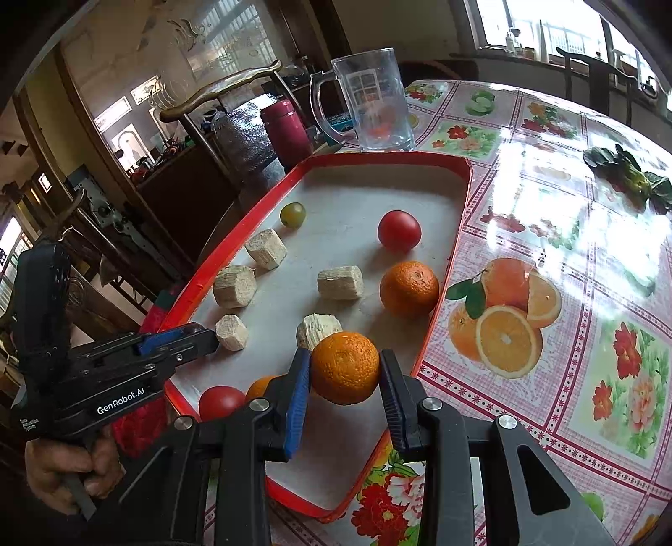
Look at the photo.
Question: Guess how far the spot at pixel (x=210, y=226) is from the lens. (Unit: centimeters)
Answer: 105.4 cm.

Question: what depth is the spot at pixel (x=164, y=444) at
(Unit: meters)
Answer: 0.053 m from the camera.

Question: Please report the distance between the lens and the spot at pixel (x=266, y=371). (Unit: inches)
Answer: Approximately 6.6 in.

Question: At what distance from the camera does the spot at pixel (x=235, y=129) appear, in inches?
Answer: Approximately 22.0 in.

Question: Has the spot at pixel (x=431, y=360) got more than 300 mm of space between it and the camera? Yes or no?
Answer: No.

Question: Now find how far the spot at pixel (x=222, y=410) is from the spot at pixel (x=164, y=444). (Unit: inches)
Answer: About 3.4 in apart.

